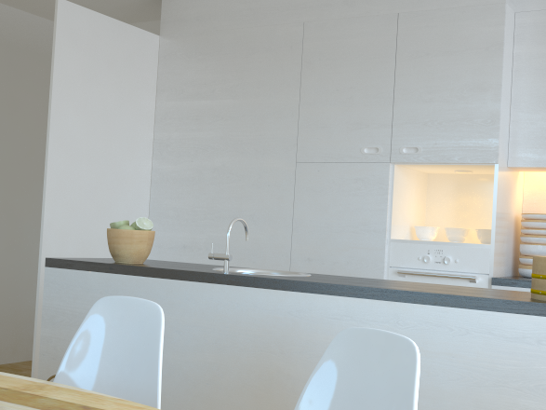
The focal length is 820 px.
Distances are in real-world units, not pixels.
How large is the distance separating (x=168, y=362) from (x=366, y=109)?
7.22ft

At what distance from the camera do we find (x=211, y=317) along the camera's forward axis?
3070 millimetres

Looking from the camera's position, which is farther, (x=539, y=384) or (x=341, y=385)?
(x=539, y=384)

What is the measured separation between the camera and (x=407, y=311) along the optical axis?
2.69m

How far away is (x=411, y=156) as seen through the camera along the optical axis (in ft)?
15.2

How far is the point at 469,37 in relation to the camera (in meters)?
4.50

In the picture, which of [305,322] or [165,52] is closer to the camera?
[305,322]

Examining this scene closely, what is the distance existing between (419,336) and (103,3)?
413 centimetres

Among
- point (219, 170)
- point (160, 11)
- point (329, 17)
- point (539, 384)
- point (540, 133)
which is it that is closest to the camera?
point (539, 384)

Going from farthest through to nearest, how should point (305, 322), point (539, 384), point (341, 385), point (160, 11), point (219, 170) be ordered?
point (160, 11), point (219, 170), point (305, 322), point (539, 384), point (341, 385)

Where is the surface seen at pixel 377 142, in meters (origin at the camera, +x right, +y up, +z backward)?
(0.59, 0.36, -4.73)

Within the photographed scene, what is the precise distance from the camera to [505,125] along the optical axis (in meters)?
4.50

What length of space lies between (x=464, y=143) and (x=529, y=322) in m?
2.10

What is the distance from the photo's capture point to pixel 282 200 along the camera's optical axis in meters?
5.01

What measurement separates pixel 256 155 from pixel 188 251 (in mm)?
784

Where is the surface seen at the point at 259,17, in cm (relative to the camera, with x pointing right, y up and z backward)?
(-9, 117, -517)

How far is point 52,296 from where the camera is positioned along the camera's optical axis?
137 inches

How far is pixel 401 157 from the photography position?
15.3ft

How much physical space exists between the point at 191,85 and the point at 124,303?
319cm

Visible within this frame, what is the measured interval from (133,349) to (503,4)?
3.02 m

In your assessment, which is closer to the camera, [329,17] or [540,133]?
[540,133]

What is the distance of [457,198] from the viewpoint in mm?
5076

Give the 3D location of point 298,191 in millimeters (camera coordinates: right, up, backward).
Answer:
(150, 81, -4962)
